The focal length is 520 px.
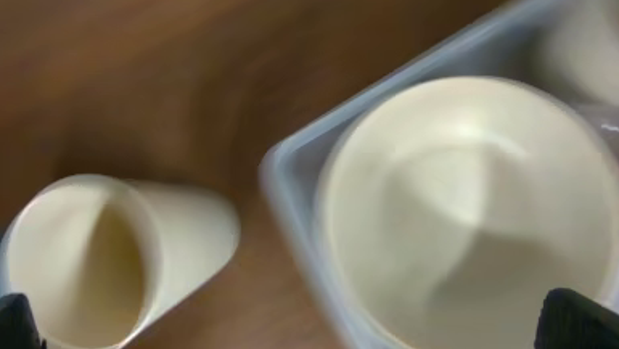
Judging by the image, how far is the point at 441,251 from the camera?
372mm

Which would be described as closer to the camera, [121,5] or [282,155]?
[282,155]

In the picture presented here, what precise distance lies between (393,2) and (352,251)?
201 millimetres

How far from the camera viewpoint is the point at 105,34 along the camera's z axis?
1.487 ft

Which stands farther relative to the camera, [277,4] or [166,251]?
[277,4]

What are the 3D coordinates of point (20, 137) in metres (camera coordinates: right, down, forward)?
(-0.266, -0.034, 0.468)

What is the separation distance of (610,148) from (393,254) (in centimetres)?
17.5

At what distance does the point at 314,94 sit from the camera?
16.49 inches

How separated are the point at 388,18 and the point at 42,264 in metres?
0.30

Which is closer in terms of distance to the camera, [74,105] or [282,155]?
[282,155]

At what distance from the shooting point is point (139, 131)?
44.6cm

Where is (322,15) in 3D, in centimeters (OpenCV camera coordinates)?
(1.0, -13.0, 41.8)

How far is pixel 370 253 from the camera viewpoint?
0.36 metres

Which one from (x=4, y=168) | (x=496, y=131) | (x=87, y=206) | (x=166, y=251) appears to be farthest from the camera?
(x=4, y=168)

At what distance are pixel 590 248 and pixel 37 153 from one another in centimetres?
44.3

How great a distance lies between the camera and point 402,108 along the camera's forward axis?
1.062 ft

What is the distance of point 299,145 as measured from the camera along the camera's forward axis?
322 millimetres

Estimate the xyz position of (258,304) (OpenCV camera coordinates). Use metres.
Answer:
(-0.042, 0.104, 0.427)

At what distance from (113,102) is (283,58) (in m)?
0.16

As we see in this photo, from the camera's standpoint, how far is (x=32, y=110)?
466 mm

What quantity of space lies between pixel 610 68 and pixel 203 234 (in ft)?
0.83

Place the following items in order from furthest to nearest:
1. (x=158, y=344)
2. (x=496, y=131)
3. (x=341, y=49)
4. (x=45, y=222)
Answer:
(x=158, y=344) > (x=341, y=49) > (x=496, y=131) > (x=45, y=222)

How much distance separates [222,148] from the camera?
0.43 m
